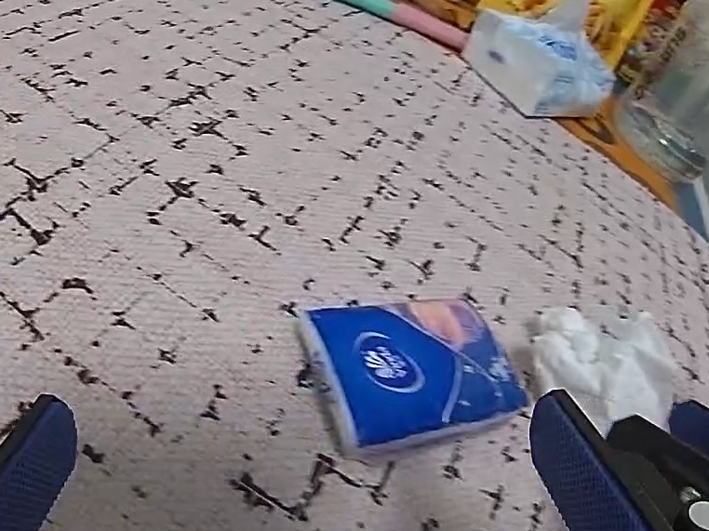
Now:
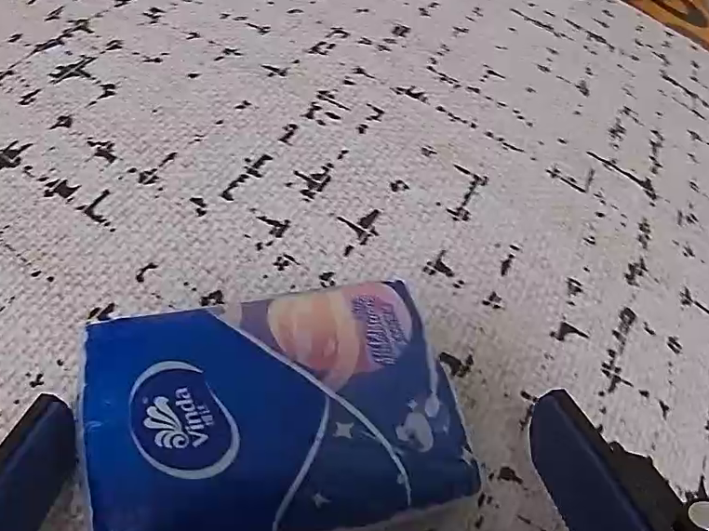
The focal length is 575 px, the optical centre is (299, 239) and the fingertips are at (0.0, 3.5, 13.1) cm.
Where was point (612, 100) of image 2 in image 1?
[552, 200]
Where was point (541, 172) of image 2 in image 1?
[513, 245]
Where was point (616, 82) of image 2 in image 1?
[553, 186]
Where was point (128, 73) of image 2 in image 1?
[250, 140]
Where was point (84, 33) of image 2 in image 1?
[204, 98]
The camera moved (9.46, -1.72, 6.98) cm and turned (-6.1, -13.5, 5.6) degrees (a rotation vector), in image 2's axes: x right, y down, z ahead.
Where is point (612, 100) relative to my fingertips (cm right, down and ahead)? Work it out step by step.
Same point in image 1: (552, 200)
Lens distortion: too large to triangulate
Estimated depth ≈ 22.3 cm
Right of the camera ≈ 14.0 cm
Down from the camera ≈ -6.2 cm
Offset = (right, down, depth) - fingertips = (14.0, -6.2, 22.3) - (0.0, 3.5, 13.1) = (14.0, -9.7, 9.2) cm
Between the fingers? no
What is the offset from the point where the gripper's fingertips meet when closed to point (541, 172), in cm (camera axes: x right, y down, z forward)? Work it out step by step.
Same point in image 1: (513, 245)
Lens distortion: noticeable, but triangulation still works here
Without the rotation = (513, 245) rotated by (6.1, 13.5, -5.6) degrees = (684, 149)
Shift in x = 684 - 541 = 143 px
Pixels from centre = 684 - 299 = 385 px
Depth = (focal length × move right - pixels from centre × move ahead) / shift = (575 × 9.46 - 385 × 6.98) / 143 = (5439.5 - 2687.3) / 143 = 2752.2 / 143 = 19.2 cm
Right of the camera ≈ 8.7 cm
Down from the camera ≈ -2.4 cm
Offset = (right, down, depth) - fingertips = (8.7, -2.4, 19.2) - (0.0, 3.5, 13.1) = (8.7, -5.9, 6.1) cm
Between the fingers? no
